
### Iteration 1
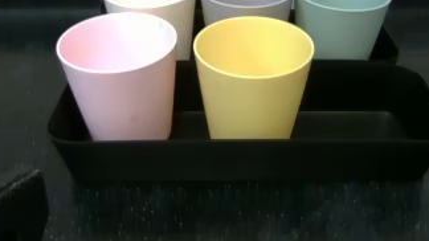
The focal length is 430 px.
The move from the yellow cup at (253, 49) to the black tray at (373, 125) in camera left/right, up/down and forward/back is 4 in to the right, 2 in down and 2 in forward.
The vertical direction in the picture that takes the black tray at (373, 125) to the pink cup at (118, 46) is up.
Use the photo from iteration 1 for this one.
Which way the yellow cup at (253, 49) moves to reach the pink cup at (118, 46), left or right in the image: left.

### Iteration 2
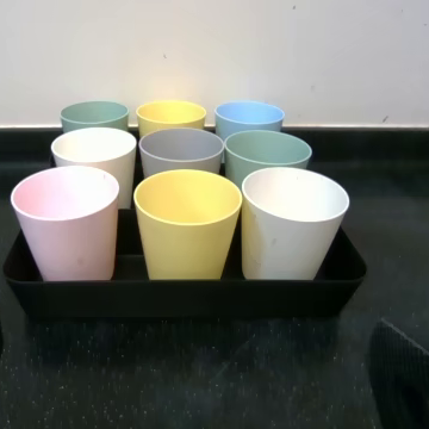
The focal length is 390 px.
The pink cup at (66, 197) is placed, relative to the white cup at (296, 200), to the left in this shot.
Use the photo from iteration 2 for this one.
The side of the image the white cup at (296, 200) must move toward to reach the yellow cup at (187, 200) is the left.
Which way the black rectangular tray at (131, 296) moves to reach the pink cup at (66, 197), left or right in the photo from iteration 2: left.
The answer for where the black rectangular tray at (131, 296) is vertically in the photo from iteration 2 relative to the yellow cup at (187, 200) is down.
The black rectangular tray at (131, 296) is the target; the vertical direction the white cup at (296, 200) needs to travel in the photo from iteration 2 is down.
